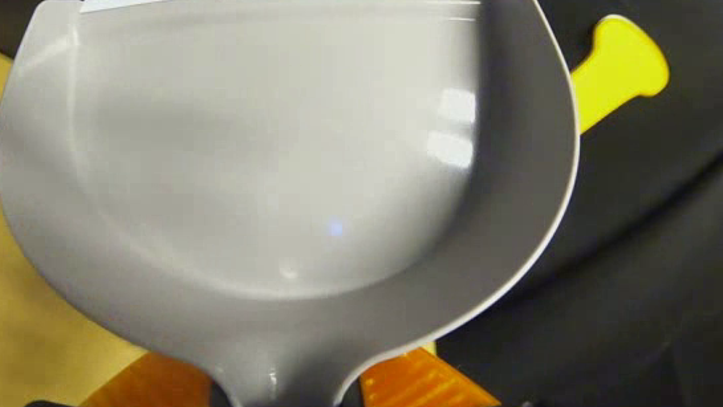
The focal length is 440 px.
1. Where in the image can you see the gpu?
I can't tell, because I don't see any gpu.
